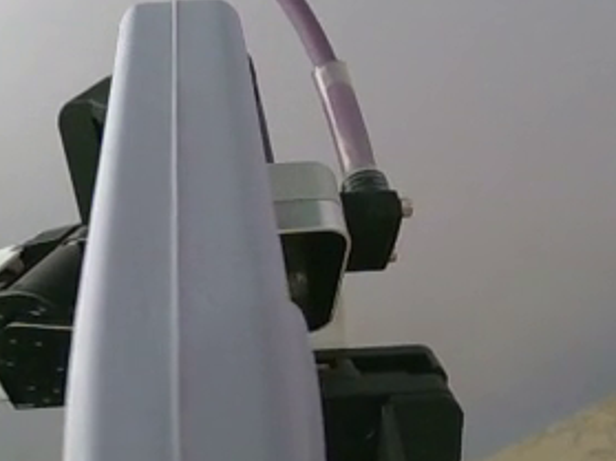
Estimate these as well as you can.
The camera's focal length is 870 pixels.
[request] What's the distance to the spot at (513, 25) from the camera position? Reply in plain English.
[reply] Relative to the camera, the spot at (513, 25) sits at a depth of 74.4 centimeters.
[request] What's the distance to the spot at (449, 3) from the camera position? Reply in plain English.
[reply] Relative to the camera, the spot at (449, 3) sits at a depth of 73.6 centimeters.
[request] What's the distance to the spot at (115, 151) from the camera position? Reply in plain English.
[reply] Relative to the camera, the spot at (115, 151) sits at a depth of 6.0 centimeters.
[request] What's the distance to the spot at (429, 422) from the camera position? Reply in plain English.
[reply] Relative to the camera, the spot at (429, 422) sits at a depth of 23.5 centimeters.
[request] What's the distance to the spot at (548, 142) from the camera position? Reply in plain English.
[reply] Relative to the camera, the spot at (548, 142) sits at a depth of 77.2 centimeters.
[request] What's the distance to the spot at (352, 442) from the camera position? Reply in plain English.
[reply] Relative to the camera, the spot at (352, 442) sits at a depth of 24.4 centimeters.
[request] What's the distance from my viewpoint to the spot at (215, 137)? Reply in plain English.
[reply] The range from the camera to the spot at (215, 137) is 6.1 centimeters.
[request] Not the pixel distance, the real one: how far is the spot at (215, 137) from the spot at (449, 3)? Reply in plain English.
[reply] distance from the spot at (215, 137) to the spot at (449, 3) is roughly 70.8 centimeters
